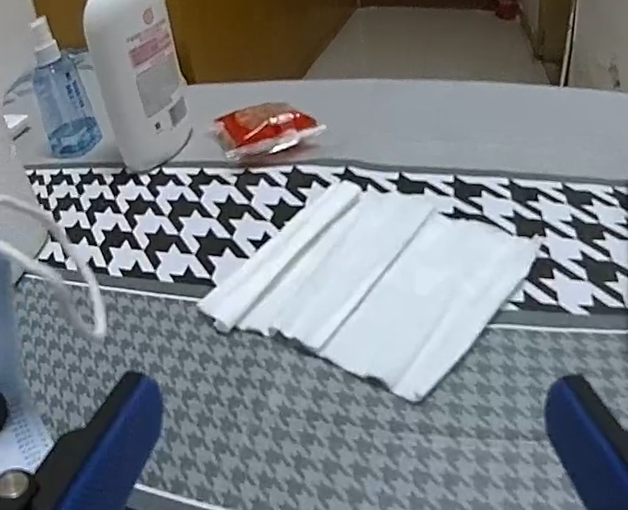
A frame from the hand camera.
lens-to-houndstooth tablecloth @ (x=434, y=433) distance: 0.182 m
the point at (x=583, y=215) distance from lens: 0.267 m
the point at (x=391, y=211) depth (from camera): 0.279 m
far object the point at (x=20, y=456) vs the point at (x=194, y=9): the point at (x=194, y=9)
